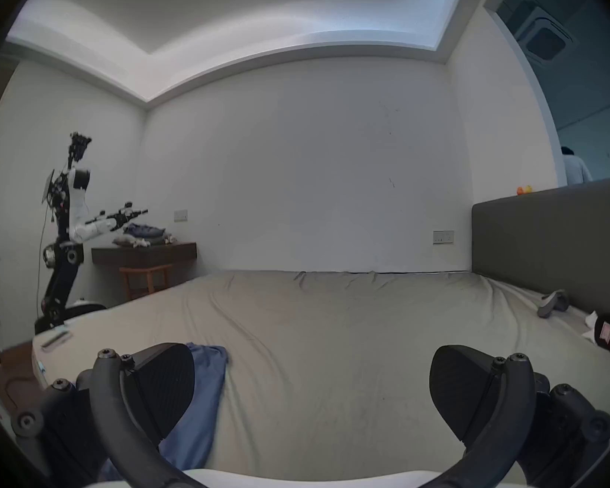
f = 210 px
Q: the depth at pixel x=456, y=138, in m?
A: Around 1.25 m.
Q: How far away from the viewer does pixel x=296, y=184 sit, in m?
A: I'd say 1.52 m.
Q: is pixel x=374, y=144 behind pixel x=424, y=278 depth-wise
(yes/no)
A: Yes
Q: Compute the norm of the vector from pixel x=319, y=169 to pixel x=482, y=178. Answer in m.
A: They're about 1.22 m apart.
